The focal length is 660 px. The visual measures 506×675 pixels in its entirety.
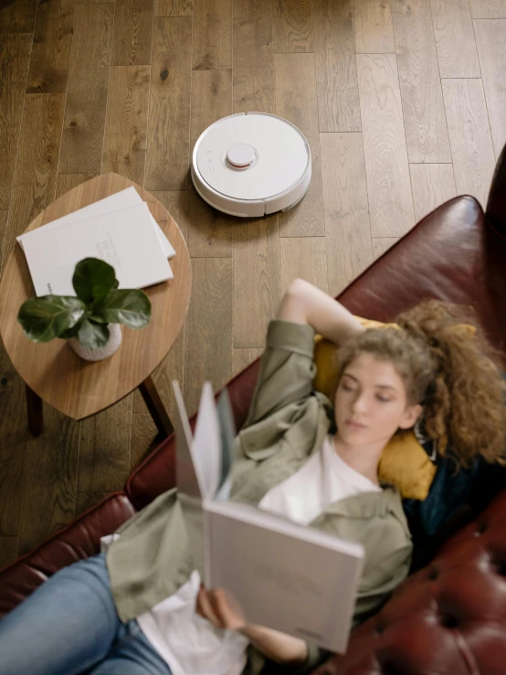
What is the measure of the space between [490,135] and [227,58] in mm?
996

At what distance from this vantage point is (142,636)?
1.24 metres

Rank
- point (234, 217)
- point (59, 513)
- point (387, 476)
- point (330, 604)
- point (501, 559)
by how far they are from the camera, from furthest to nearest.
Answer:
point (234, 217), point (59, 513), point (387, 476), point (501, 559), point (330, 604)

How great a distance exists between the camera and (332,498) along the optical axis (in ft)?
4.15

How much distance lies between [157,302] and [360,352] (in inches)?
20.5

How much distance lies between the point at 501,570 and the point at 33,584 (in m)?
0.90

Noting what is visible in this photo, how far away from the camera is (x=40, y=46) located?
249cm

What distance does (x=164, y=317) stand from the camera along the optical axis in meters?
1.54

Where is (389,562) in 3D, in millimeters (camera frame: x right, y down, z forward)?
(255, 421, 1228)

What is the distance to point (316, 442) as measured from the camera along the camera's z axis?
134 cm

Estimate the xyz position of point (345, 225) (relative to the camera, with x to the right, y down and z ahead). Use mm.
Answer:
(311, -376, 2205)

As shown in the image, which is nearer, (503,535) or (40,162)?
(503,535)

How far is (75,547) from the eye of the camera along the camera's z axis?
54.5 inches

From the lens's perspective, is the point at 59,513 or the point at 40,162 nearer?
the point at 59,513

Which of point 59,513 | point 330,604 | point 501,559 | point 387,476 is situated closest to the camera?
point 330,604

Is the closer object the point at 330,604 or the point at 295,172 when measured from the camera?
the point at 330,604

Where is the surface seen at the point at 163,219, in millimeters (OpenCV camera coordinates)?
(-223, -294, 1647)

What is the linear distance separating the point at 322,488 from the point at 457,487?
27 cm

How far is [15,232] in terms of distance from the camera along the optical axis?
219 cm

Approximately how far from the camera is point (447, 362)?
4.42ft

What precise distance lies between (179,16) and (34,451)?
5.63ft

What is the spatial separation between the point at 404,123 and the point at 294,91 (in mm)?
412

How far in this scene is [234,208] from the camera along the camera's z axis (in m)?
2.14
